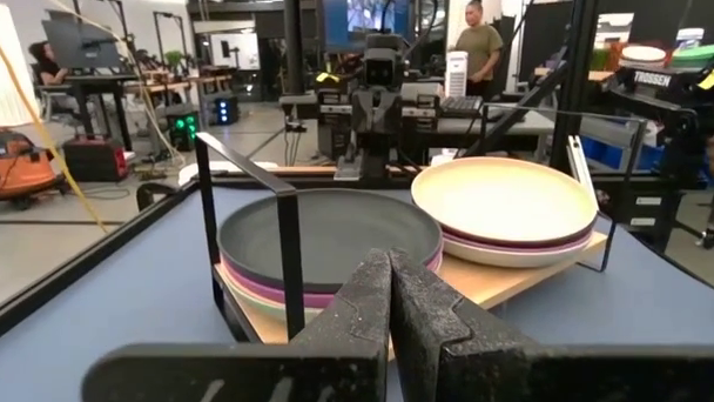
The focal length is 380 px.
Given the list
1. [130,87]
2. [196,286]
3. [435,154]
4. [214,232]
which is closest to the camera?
[214,232]

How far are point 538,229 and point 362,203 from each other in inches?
7.71

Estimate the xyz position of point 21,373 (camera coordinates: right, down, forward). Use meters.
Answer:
(-0.285, 0.147, 0.318)

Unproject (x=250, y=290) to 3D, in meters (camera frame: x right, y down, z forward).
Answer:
(-0.080, 0.067, 0.284)

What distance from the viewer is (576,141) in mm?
737

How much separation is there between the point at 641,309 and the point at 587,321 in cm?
6.8

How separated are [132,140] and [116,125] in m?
0.300

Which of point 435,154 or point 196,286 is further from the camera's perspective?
point 435,154

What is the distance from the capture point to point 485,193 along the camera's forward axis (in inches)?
19.67

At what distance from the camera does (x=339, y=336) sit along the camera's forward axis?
6.0 cm

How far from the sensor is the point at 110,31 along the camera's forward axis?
11.027 ft

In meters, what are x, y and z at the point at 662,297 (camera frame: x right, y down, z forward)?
(0.328, 0.104, 0.404)

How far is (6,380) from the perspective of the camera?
311mm

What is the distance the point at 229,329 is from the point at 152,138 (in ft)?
13.917

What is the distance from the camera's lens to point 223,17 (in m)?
4.377

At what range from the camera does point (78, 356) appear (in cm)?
33.6

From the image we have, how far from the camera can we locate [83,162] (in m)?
3.397

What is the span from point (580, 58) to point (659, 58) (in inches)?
82.04

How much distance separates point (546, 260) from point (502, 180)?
0.549 ft

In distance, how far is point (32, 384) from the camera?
0.306m

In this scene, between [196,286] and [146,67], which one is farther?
[146,67]

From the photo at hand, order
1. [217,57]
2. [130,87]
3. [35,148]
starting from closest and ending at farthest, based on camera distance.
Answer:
[35,148]
[130,87]
[217,57]

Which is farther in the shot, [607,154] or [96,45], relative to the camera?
[96,45]
